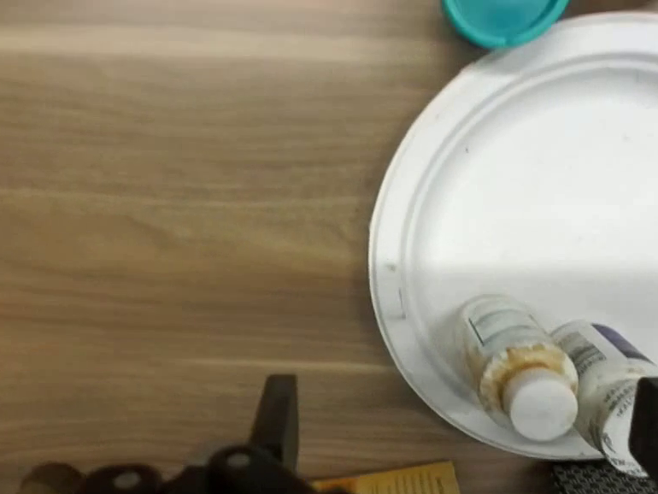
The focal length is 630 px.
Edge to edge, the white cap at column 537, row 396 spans 27 millimeters.
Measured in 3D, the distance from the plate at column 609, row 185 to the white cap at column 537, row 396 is 127 millimeters.
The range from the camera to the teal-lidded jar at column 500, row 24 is 243 millimeters.
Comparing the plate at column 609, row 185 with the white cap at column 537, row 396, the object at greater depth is the plate.
